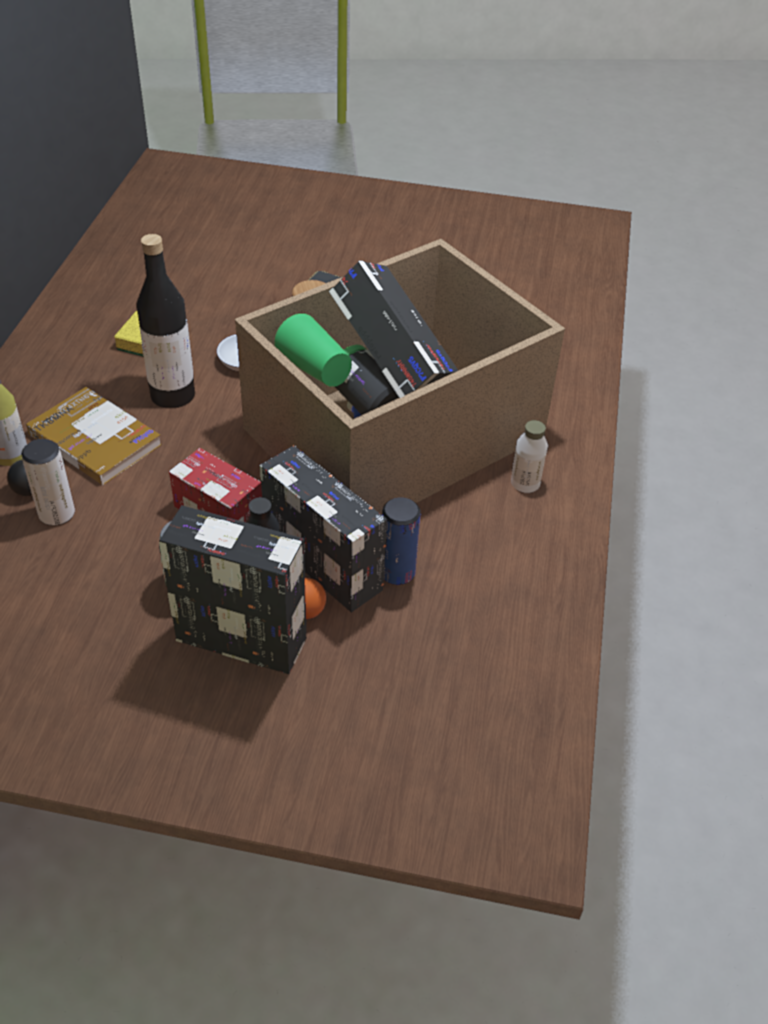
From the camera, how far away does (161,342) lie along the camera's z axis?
1708 mm

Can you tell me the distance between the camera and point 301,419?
1.578 m

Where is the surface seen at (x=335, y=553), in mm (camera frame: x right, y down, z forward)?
(-66, 56, 1464)

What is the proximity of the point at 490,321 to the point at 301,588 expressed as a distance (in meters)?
0.620

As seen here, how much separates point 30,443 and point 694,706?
1.491 meters

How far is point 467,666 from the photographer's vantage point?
4.795 feet

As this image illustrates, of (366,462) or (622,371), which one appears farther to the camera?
(622,371)

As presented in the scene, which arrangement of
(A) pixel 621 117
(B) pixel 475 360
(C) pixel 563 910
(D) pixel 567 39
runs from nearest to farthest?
(C) pixel 563 910 < (B) pixel 475 360 < (A) pixel 621 117 < (D) pixel 567 39

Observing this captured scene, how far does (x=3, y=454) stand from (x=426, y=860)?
3.004 feet

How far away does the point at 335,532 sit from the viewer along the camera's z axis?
1.434m

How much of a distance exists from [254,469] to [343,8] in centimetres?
172.9

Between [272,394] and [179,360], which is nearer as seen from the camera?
[272,394]

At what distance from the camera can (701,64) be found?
4.562 meters

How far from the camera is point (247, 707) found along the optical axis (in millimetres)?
1404

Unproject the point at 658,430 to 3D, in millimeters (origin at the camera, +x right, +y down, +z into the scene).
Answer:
(746, -221, 2922)

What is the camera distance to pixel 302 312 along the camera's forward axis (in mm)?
1682

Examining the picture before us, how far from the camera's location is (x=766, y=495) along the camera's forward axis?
276.2cm
